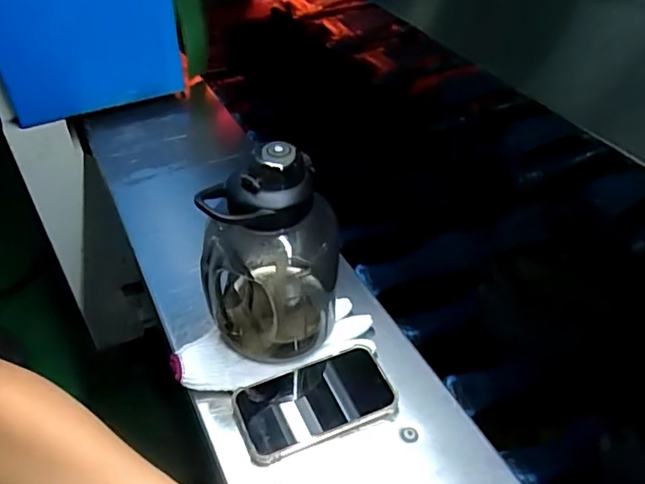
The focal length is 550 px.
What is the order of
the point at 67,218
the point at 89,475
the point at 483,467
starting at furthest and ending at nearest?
the point at 67,218 > the point at 483,467 > the point at 89,475

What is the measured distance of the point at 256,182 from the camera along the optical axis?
41.4cm

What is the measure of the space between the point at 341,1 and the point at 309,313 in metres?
0.579

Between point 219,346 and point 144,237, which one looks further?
point 144,237

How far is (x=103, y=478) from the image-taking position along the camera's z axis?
0.279 m

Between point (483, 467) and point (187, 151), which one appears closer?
point (483, 467)

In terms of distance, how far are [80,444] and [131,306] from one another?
73.1 centimetres

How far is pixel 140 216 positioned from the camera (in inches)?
25.54

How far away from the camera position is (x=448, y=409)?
1.675 feet

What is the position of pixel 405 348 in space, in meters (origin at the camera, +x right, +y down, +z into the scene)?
(0.080, 0.106, 0.552)

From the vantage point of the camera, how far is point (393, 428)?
0.497m

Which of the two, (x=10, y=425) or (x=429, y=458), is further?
(x=429, y=458)

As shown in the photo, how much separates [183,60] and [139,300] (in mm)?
436

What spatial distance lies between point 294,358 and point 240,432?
8.5cm

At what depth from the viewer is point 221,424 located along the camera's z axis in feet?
1.615

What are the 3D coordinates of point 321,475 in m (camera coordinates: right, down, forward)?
(-0.002, 0.205, 0.481)

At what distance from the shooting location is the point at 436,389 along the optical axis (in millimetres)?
527

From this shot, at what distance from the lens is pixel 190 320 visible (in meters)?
0.553

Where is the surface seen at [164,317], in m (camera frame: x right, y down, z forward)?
(-0.164, 0.078, 0.551)

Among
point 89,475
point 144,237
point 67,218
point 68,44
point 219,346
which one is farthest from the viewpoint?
point 67,218

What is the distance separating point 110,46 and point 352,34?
37.2 centimetres

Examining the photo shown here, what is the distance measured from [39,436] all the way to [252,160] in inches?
9.35

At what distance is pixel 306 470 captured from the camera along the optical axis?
483 millimetres
